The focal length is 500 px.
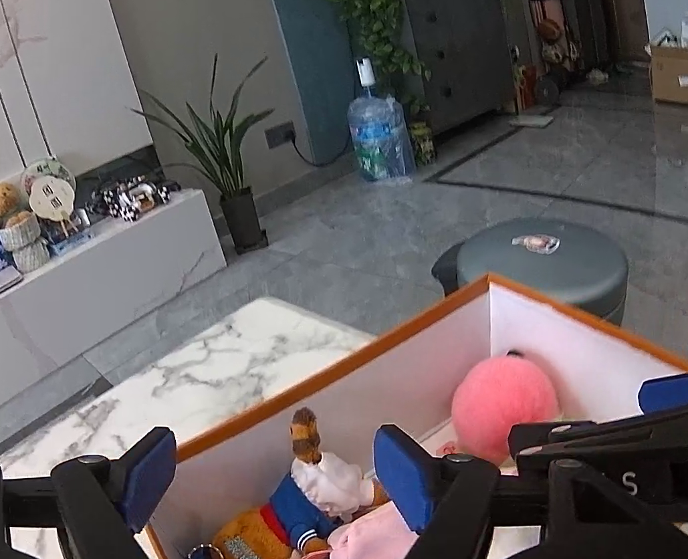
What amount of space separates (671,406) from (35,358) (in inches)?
63.13

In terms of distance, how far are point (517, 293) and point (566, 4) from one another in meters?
5.182

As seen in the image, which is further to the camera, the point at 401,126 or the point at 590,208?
the point at 401,126

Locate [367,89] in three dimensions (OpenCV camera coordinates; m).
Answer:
(0.128, -0.895, 2.244)

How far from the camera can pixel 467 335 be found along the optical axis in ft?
1.250

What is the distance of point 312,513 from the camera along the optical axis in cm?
26.9

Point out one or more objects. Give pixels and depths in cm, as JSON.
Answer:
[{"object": "white TV bench", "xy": [8, 325], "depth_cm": 124.8}, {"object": "pink fluffy peach", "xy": [503, 402], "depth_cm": 32.3}, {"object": "orange-rimmed white box", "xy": [398, 378], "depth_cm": 34.8}, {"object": "marble table", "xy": [208, 366], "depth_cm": 54.6}]

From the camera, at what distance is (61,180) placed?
4.843ft

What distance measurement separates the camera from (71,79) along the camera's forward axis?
1.485 metres

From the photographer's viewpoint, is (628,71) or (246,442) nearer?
(246,442)

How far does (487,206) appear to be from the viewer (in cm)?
190.6

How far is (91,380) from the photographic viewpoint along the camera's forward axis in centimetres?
131.8

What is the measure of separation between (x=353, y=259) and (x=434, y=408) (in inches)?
52.08

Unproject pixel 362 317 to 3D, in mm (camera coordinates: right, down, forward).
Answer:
(51, 104, 1359)

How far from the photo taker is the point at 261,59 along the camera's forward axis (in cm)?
208.9

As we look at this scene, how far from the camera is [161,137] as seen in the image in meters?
1.807

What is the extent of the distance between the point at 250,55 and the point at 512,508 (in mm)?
2257

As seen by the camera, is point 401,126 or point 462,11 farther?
point 462,11
